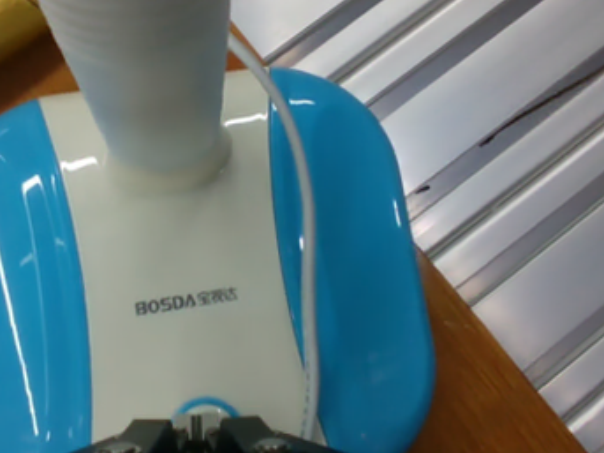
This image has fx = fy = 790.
**Question:** What's the distance to the spot at [330, 29] from the camera position?
**Answer:** Close to 329 mm.

**Question:** In this picture, how far from the camera is the spot at [377, 4]?
**Answer:** Around 333 mm.

**Question:** The spot at [280, 2] or the spot at [316, 351]: which one is farther away from the camera?
**Answer:** The more distant is the spot at [280, 2].

**Question:** What is the distance between the camera and the spot at [559, 191]?
**Answer:** Close to 332 mm.

**Question:** Along the viewing direction, how far away is the spot at [472, 374]?
**Answer:** Its depth is about 313 mm.

**Question:** The spot at [492, 73] is how far from the camera?
**Answer:** Roughly 336 mm.

